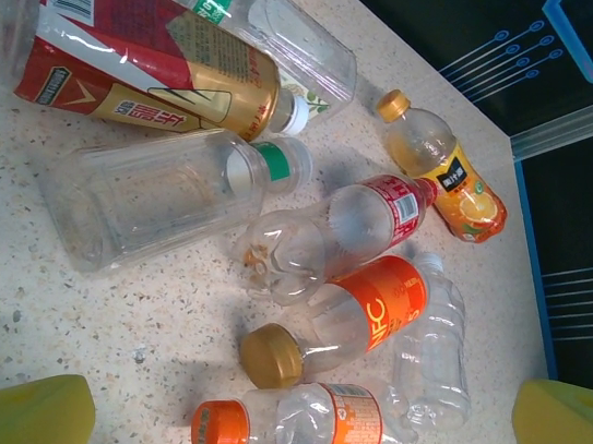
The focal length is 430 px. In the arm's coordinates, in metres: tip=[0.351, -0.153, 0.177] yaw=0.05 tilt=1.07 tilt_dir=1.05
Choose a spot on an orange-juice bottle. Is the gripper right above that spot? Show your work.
Orange-juice bottle: at (423, 145)
Where the gripper would land: (64, 397)
Error right in the image ≈ 0.279 m
Error up in the image ≈ 0.246 m
Image right, in the arm's axes = (cos(yaw), sin(yaw)) = (cos(0.05), sin(0.05)) = (0.999, 0.050)
Image up, in the arm's axes = (-sin(yaw), cos(yaw)) = (-0.050, 0.999)
Move = error right · image right + error up · image up = 0.279 · (0.999, 0.050) + 0.246 · (-0.050, 0.999) = (0.266, 0.260) m
New position = tip + move = (0.351, -0.153) + (0.266, 0.260) = (0.617, 0.107) m
Distance to move = √(0.266² + 0.260²) = 0.372 m
Lined up (within 0.02 m)? 0.372 ≥ 0.02, so no
